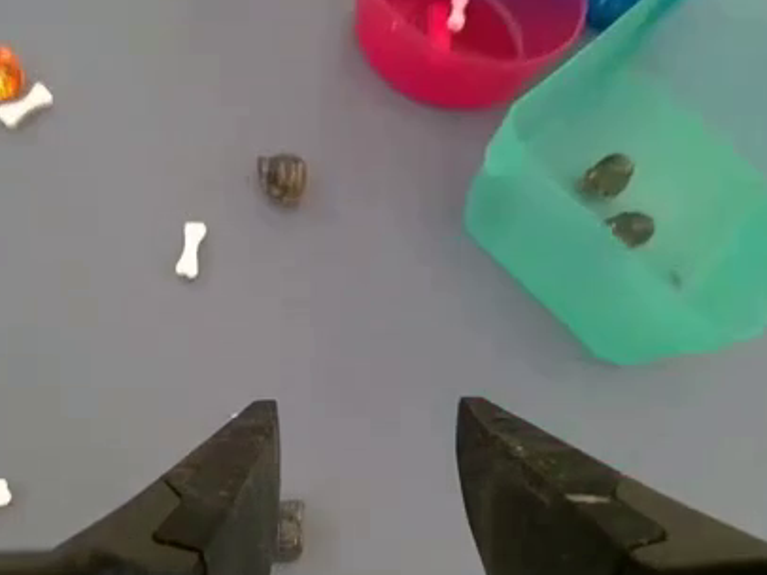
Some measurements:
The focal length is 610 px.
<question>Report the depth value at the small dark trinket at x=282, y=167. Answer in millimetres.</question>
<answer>~274 mm.</answer>
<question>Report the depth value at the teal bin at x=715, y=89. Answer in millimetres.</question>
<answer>~334 mm.</answer>
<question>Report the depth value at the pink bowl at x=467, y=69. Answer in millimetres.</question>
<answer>~284 mm.</answer>
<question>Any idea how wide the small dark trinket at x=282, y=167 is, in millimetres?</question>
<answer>~21 mm.</answer>
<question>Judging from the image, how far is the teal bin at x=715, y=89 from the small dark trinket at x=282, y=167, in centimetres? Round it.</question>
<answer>~25 cm.</answer>
